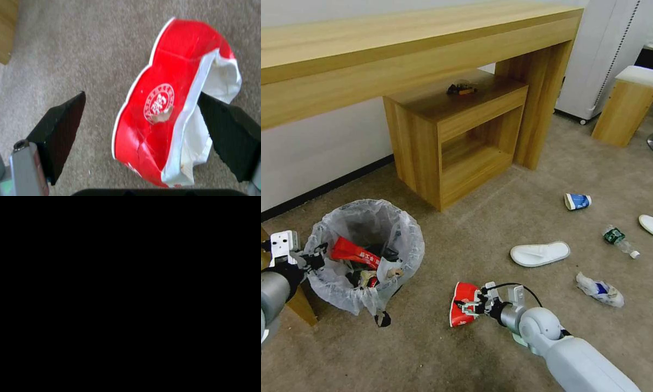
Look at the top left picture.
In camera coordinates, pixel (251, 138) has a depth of 7.2 cm.
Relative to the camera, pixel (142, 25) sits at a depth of 24.2 cm.
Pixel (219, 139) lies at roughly 9.7 cm from the camera.
